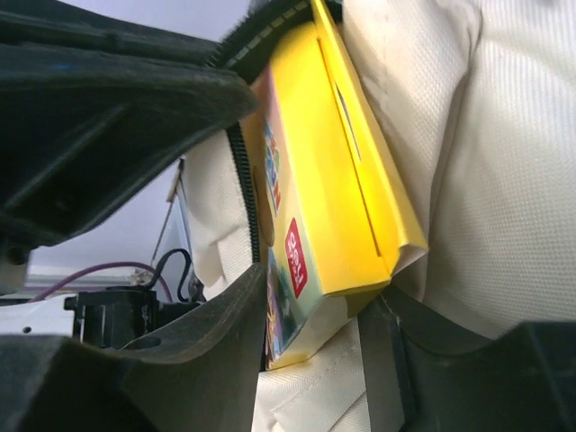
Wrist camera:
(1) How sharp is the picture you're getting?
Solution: It is somewhat soft and blurry, especially on the box's printed label.
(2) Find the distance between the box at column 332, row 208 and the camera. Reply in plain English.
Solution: I'd estimate 10.2 cm.
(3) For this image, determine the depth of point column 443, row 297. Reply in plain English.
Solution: 12.7 cm or so.
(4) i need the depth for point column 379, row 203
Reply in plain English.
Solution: Somewhere near 9.6 cm.
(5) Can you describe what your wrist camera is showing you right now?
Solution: A yellow box with a red label and colorful pictures sits partly inside an opening in off-white fabric with black edging. Dark gripper parts take up the left side and bottom of the view. Behind them, a pale background with some cables is visible at the left.
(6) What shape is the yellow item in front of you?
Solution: A rectangular box
